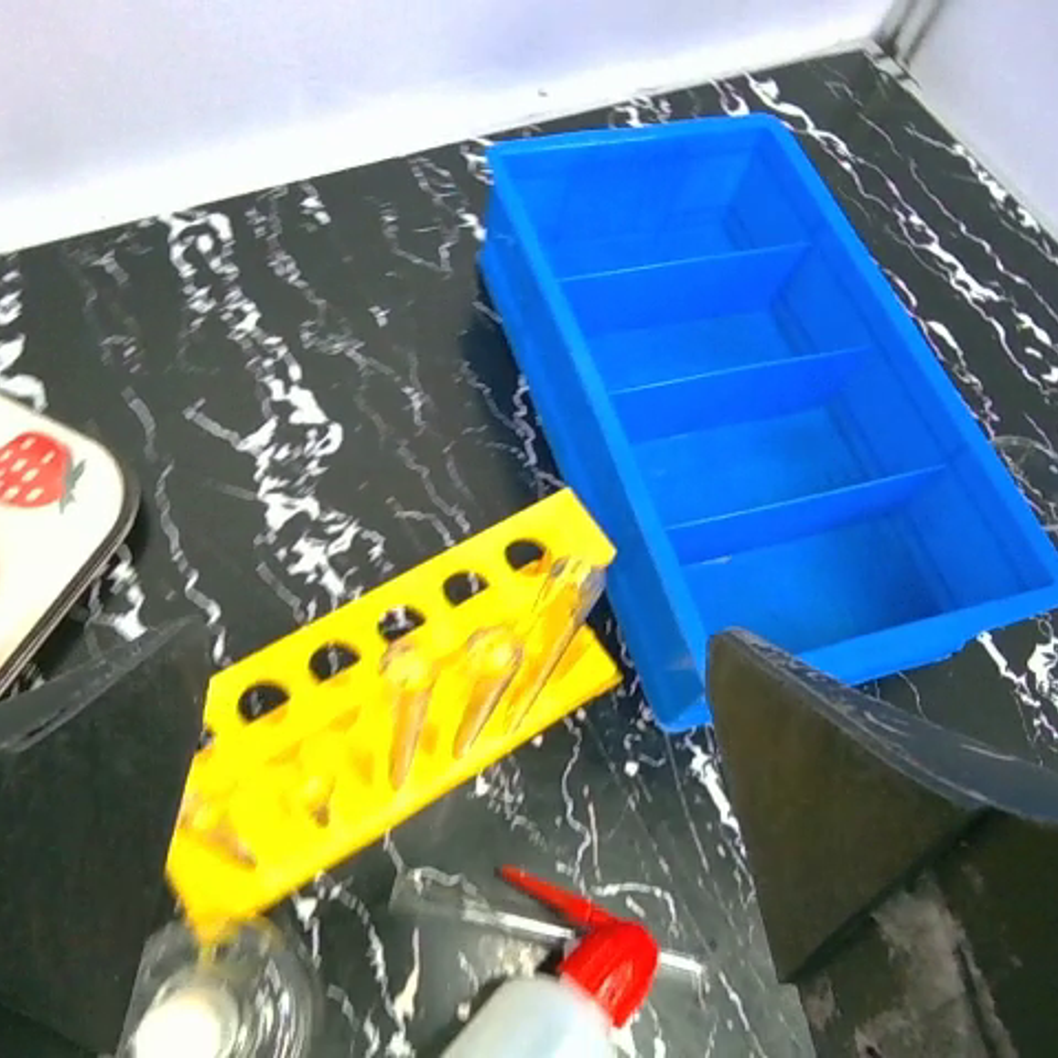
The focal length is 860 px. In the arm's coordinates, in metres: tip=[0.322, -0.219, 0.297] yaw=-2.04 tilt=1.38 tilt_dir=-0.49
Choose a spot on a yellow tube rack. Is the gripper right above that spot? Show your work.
Yellow tube rack: at (294, 792)
Spot straight below the gripper: (395, 876)
Offset right in the picture ~ -0.047 m
Offset up in the picture ~ 0.026 m
Picture right, in the arm's axes = (cos(yaw), sin(yaw)) = (cos(-2.04), sin(-2.04)) = (-0.452, -0.892)
Picture up, in the arm's axes = (-sin(yaw), cos(yaw)) = (0.892, -0.452)
Move = offset right * picture right + offset up * picture up = -0.047 * (-0.452, -0.892) + 0.026 * (0.892, -0.452) = (0.044, 0.030) m
New position = tip + move = (0.322, -0.219) + (0.044, 0.030) = (0.366, -0.189) m
Length of the move = sqrt(0.044**2 + 0.030**2) = 0.053 m
Lined up (within 0.02 m)? 0.053 >= 0.02, so no
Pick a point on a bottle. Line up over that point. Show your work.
Bottle: at (563, 1015)
Spot straight below the gripper: (395, 876)
Offset right in the picture ~ 0.066 m
Offset up in the picture ~ -0.056 m
Picture right, in the arm's axes = (cos(yaw), sin(yaw)) = (cos(-2.04), sin(-2.04)) = (-0.452, -0.892)
Picture up, in the arm's axes = (-sin(yaw), cos(yaw)) = (0.892, -0.452)
Move = offset right * picture right + offset up * picture up = 0.066 * (-0.452, -0.892) + (-0.056) * (0.892, -0.452) = (-0.080, -0.034) m
New position = tip + move = (0.322, -0.219) + (-0.080, -0.034) = (0.242, -0.253) m
Length of the move = sqrt((-0.080)**2 + (-0.034)**2) = 0.087 m
Lined up before moving (within 0.02 m)? 0.087 >= 0.02, so no
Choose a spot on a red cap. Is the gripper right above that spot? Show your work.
Red cap: at (611, 964)
Spot straight below the gripper: (395, 876)
Offset right in the picture ~ 0.089 m
Offset up in the picture ~ -0.038 m
Picture right, in the arm's axes = (cos(yaw), sin(yaw)) = (cos(-2.04), sin(-2.04)) = (-0.452, -0.892)
Picture up, in the arm's axes = (-sin(yaw), cos(yaw)) = (0.892, -0.452)
Move = offset right * picture right + offset up * picture up = 0.089 * (-0.452, -0.892) + (-0.038) * (0.892, -0.452) = (-0.074, -0.062) m
New position = tip + move = (0.322, -0.219) + (-0.074, -0.062) = (0.248, -0.281) m
Length of the move = sqrt((-0.074)**2 + (-0.062)**2) = 0.097 m
Lined up (within 0.02 m)? 0.097 >= 0.02, so no
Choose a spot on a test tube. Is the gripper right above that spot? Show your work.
Test tube: at (571, 585)
Spot straight below the gripper: (395, 876)
Offset right in the picture ~ 0.066 m
Offset up in the picture ~ 0.108 m
Picture right, in the arm's axes = (cos(yaw), sin(yaw)) = (cos(-2.04), sin(-2.04)) = (-0.452, -0.892)
Picture up, in the arm's axes = (-sin(yaw), cos(yaw)) = (0.892, -0.452)
Move = offset right * picture right + offset up * picture up = 0.066 * (-0.452, -0.892) + 0.108 * (0.892, -0.452) = (0.067, -0.108) m
New position = tip + move = (0.322, -0.219) + (0.067, -0.108) = (0.389, -0.327) m
Length of the move = sqrt(0.067**2 + (-0.108)**2) = 0.127 m
Lined up (within 0.02 m)? 0.127 >= 0.02, so no
